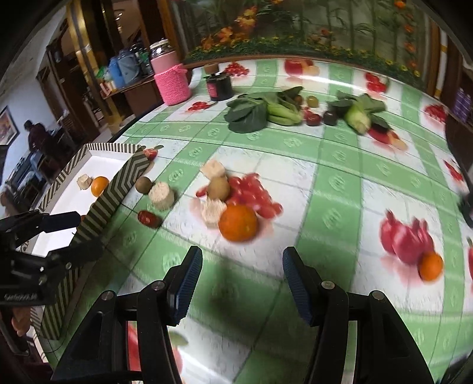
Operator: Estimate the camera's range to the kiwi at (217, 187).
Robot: 175 millimeters, roughly.
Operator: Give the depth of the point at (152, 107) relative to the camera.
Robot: About 417 millimeters from the camera.
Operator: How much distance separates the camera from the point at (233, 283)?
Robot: The point at (233, 283) sits about 138 millimeters away.
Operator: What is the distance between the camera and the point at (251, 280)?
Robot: Approximately 138 millimeters.
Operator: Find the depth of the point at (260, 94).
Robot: About 285 millimeters from the camera.
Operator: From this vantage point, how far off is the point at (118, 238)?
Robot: Roughly 179 millimeters from the viewpoint.
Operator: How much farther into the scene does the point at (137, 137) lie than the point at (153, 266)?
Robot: Roughly 177 millimeters.
